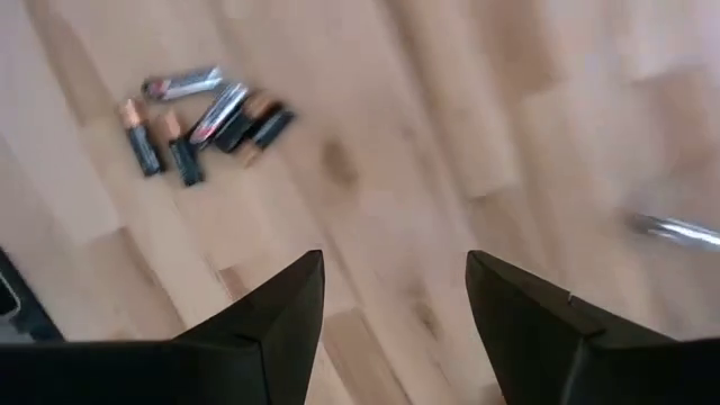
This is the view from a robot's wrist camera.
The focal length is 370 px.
- Robot, how far are your fingertips from the black-and-silver battery at (163,89) in metres? Tell me briefly.
- About 0.207 m from the black-and-silver battery at (163,89).
